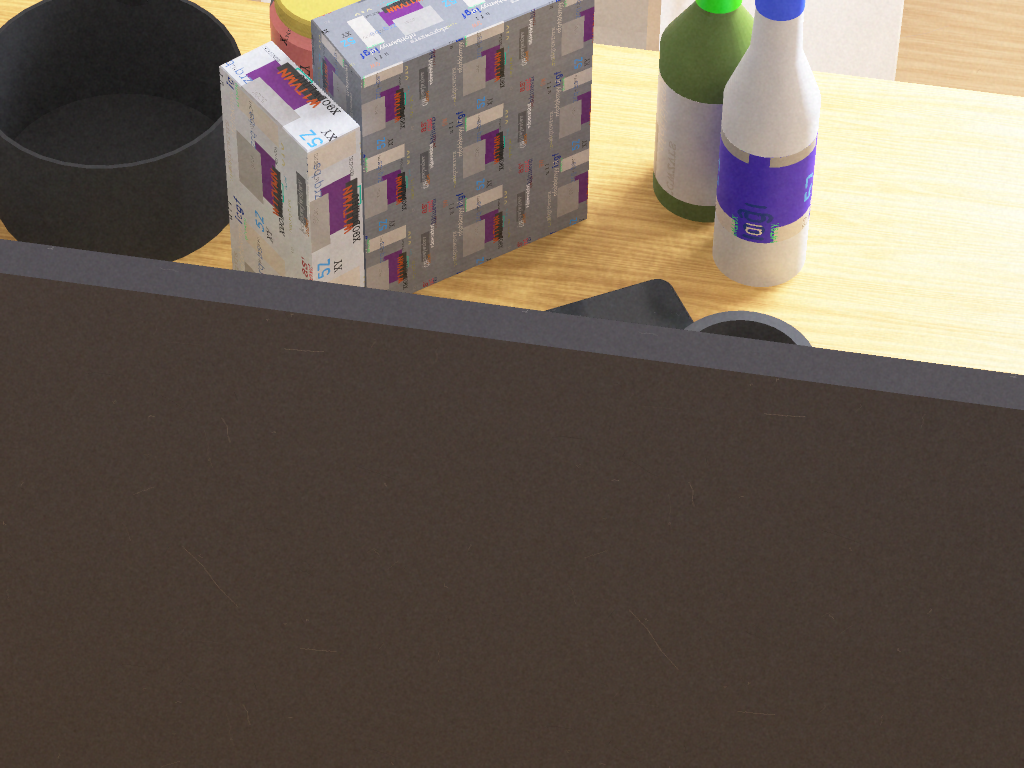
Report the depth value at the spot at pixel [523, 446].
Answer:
About 5.3 feet.
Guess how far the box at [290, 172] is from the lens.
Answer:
About 7.3 feet.
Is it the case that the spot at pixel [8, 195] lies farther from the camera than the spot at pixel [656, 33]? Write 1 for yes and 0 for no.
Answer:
0
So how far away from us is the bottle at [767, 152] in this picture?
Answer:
About 7.4 feet.
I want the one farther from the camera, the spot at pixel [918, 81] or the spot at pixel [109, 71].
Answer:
The spot at pixel [918, 81].
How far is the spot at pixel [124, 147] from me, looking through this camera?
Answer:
About 8.0 feet.
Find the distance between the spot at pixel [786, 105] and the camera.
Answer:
About 7.4 feet.
